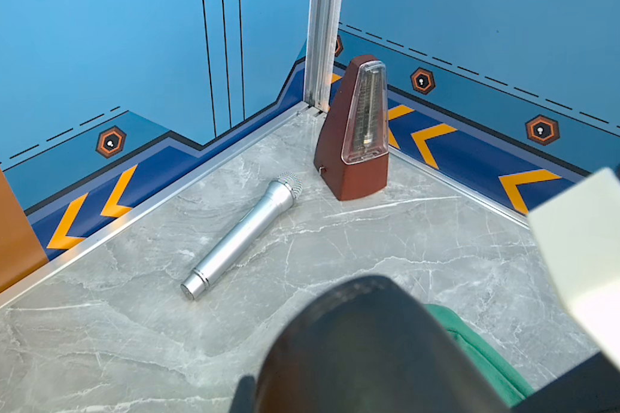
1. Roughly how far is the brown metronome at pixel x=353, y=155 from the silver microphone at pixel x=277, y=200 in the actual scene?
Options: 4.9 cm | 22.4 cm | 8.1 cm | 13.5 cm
13.5 cm
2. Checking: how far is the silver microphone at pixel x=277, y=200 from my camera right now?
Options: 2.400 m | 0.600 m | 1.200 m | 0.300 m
0.600 m
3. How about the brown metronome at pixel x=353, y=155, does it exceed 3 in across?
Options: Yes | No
Yes
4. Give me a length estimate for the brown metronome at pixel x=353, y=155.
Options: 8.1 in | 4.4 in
8.1 in
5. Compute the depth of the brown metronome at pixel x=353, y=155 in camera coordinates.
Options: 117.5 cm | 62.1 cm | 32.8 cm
62.1 cm
